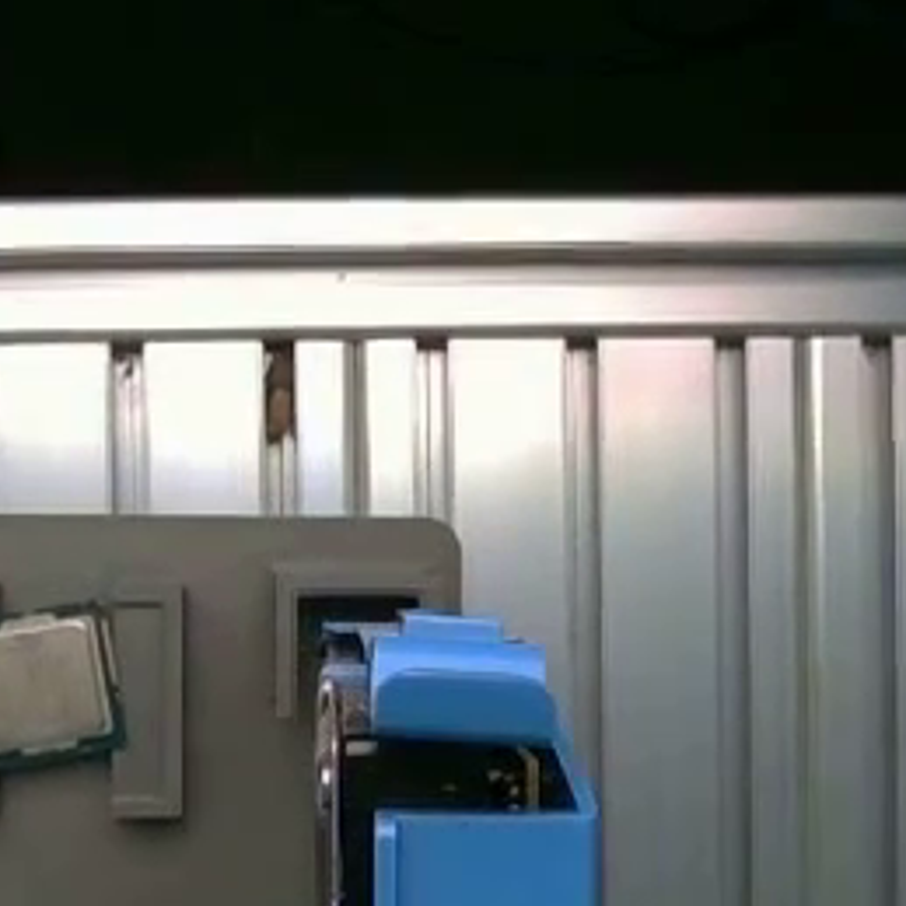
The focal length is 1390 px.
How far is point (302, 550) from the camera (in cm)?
35.7
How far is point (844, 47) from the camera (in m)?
1.156
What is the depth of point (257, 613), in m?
0.355
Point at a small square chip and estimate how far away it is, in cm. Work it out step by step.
Position in the image: (43, 666)
Opposite edges: (31, 614), (53, 759)
Apparent size = √((53 − 31)² + (759 − 614)²) = 147 px
Actual size ≈ 3.6 cm
Distance = focal length × actual size ÷ apparent size = 1390 × 3.6 ÷ 147 = 34.0 cm
